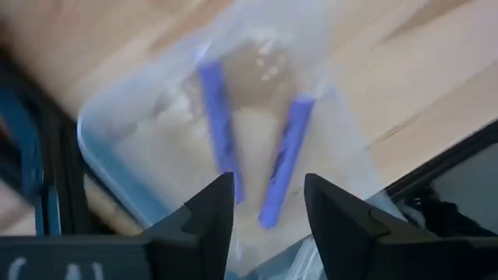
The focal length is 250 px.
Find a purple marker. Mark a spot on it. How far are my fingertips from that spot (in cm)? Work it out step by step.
Where the fingertips would meet: pixel (274, 186), depth ~ 11.0 cm
Purple marker: pixel (301, 104), depth ~ 19.5 cm
Ahead = object depth - fingertip depth = 19.5 - 11.0 = 8.5 cm
Right of the fingertips ~ 2.9 cm
Down from the fingertips ~ -4.8 cm
Total distance = sqrt(ahead**2 + right**2 + down**2) = sqrt(8.5**2 + 2.9**2 + (-4.8)**2) = 10.2 cm
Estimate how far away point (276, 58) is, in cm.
20.0
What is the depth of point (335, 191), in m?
0.086
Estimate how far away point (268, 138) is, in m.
0.222
